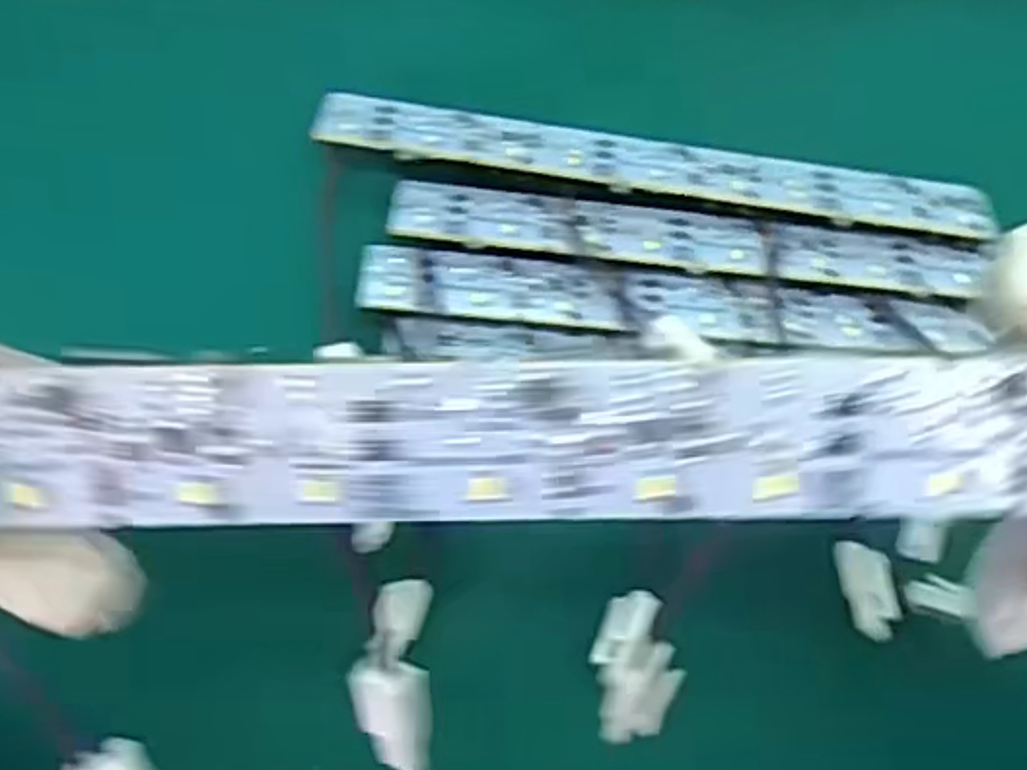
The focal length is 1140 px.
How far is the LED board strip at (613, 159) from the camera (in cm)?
33.2
